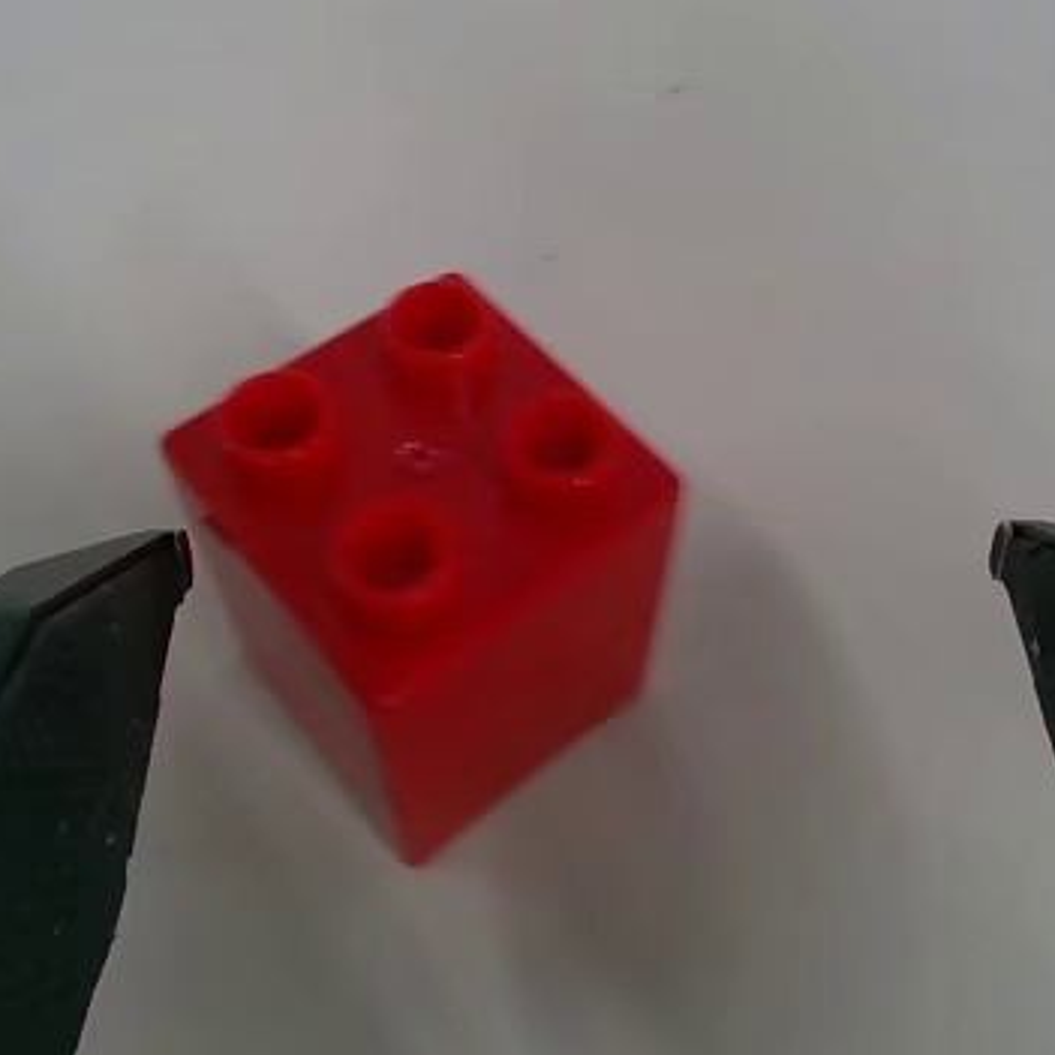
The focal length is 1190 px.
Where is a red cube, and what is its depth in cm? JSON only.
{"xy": [434, 539], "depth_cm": 9.8}
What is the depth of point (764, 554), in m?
0.140
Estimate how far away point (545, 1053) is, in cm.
11.4
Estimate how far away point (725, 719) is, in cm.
13.0
